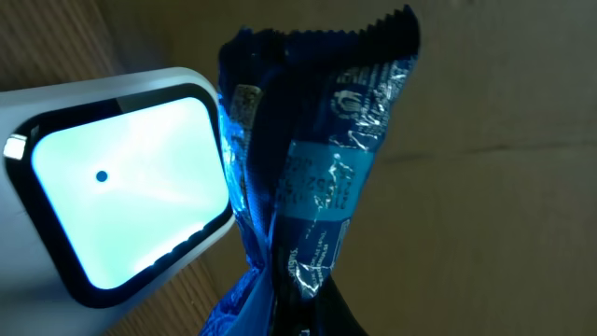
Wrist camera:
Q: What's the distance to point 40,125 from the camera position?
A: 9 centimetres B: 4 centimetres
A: A
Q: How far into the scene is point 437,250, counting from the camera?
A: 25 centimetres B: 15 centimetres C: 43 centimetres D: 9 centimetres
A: A
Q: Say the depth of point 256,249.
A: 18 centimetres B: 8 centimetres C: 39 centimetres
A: B
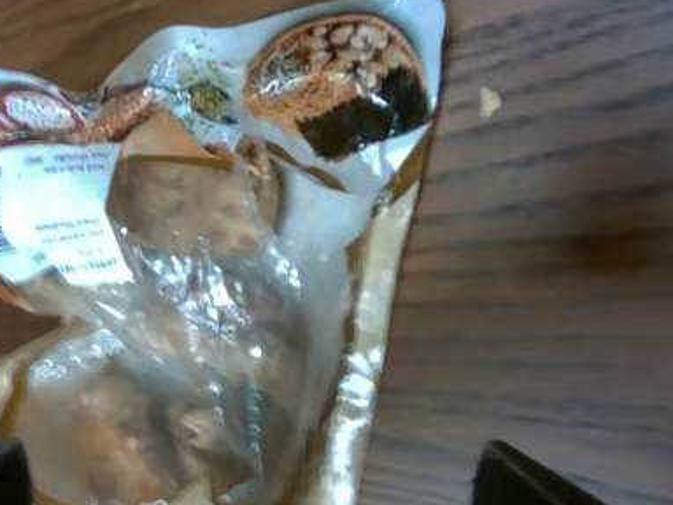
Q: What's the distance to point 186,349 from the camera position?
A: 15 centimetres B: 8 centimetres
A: A
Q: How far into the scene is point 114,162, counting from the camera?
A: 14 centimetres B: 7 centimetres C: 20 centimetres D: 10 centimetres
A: A
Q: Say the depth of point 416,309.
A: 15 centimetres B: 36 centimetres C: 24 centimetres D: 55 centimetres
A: A
